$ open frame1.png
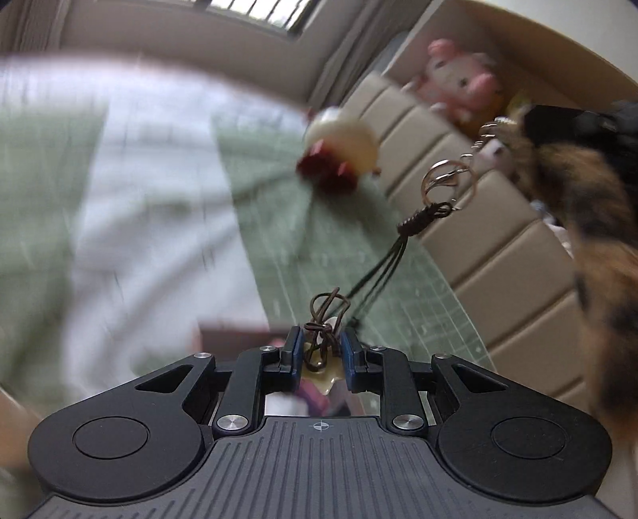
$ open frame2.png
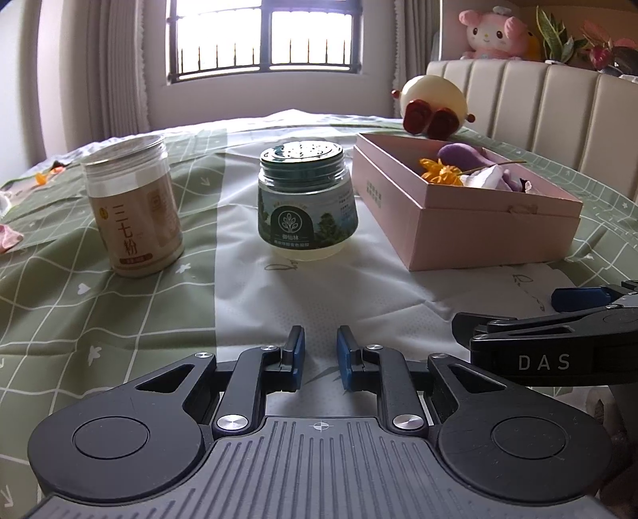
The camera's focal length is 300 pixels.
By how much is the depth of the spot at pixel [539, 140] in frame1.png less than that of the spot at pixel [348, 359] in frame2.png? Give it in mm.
38 mm.
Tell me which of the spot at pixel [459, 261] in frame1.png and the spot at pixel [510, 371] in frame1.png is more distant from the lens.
The spot at pixel [459, 261] in frame1.png.
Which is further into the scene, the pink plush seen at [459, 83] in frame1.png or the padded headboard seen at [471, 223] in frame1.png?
The pink plush.
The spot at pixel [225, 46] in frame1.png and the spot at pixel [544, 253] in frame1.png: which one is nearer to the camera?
The spot at pixel [544, 253] in frame1.png.
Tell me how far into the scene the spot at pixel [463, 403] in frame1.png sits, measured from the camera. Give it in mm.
Approx. 64 mm.
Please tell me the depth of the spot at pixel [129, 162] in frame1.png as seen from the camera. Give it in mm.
Approx. 486 mm.
